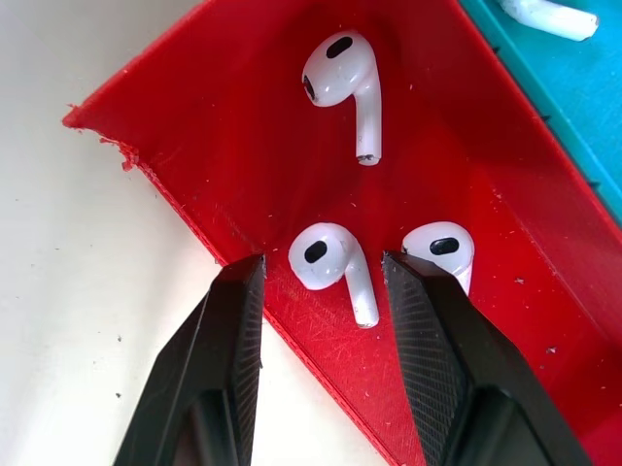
Question: distance camera the shallow red tray located at (223,145)
No need to be exact.
Answer: 11 cm

Question: distance camera the spot at (451,324)
No need to be exact.
Answer: 6 cm

Question: distance camera the spot at (155,121)
No need to be exact.
Answer: 10 cm

Question: distance camera the spot at (402,305)
No need to be exact.
Answer: 9 cm

